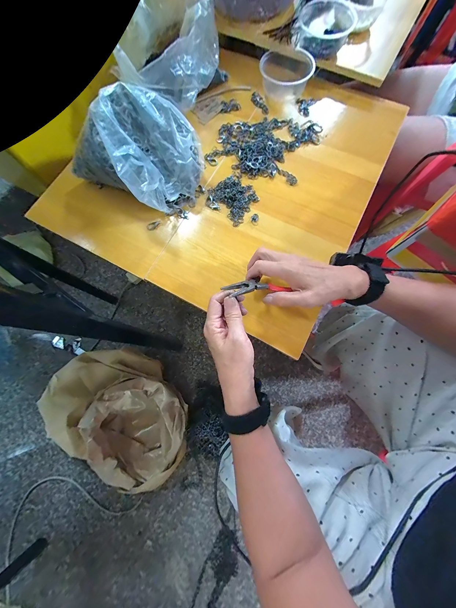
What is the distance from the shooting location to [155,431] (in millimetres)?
768

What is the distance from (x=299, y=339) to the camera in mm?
341

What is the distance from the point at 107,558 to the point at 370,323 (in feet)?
3.470

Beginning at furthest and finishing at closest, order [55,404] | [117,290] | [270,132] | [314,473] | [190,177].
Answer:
1. [117,290]
2. [55,404]
3. [270,132]
4. [190,177]
5. [314,473]

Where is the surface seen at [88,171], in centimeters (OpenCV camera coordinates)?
(-26.1, -24.8, 39.8)

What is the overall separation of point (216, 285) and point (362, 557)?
44.5 centimetres

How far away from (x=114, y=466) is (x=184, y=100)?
101.7 centimetres

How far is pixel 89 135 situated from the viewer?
1.135 ft

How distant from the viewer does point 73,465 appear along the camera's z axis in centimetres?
74.7

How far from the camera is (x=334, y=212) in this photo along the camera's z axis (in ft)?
1.293

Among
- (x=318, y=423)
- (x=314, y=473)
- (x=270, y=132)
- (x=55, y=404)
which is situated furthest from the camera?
(x=318, y=423)

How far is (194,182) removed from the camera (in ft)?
1.306

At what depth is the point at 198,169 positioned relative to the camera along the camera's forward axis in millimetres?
395

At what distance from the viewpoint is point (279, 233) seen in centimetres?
39.1

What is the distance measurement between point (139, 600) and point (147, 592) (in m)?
0.028

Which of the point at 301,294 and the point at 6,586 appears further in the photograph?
the point at 6,586

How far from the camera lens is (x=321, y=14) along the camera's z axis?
1.669 ft

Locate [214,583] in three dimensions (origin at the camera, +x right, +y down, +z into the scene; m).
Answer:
(-0.040, 0.867, 0.658)

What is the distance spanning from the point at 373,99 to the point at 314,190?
0.273 m

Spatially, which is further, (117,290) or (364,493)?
(117,290)

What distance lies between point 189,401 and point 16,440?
646 mm

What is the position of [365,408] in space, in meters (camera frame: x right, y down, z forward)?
(0.322, 0.244, 0.497)

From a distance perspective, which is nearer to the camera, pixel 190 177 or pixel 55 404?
pixel 190 177
